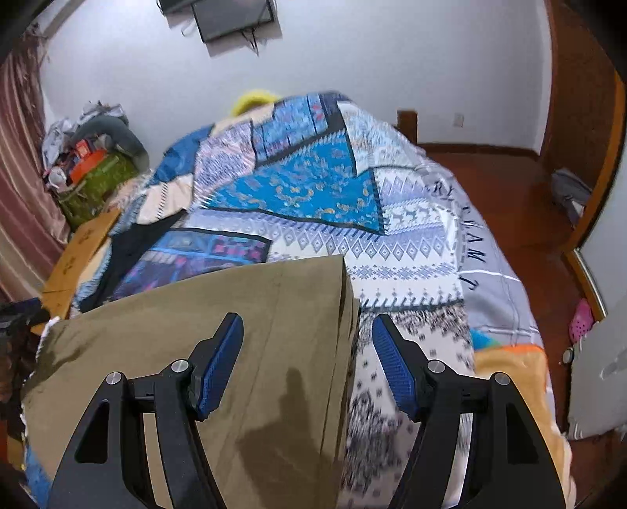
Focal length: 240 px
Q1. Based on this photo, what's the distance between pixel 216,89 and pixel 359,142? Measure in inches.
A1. approx. 46.9 inches

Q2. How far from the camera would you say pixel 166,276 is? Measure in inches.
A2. approx. 10.0 inches

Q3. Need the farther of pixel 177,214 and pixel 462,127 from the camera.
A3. pixel 462,127

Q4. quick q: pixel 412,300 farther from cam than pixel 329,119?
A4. no

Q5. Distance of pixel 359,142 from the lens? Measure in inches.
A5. approx. 15.8 inches

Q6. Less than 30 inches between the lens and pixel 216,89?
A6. no

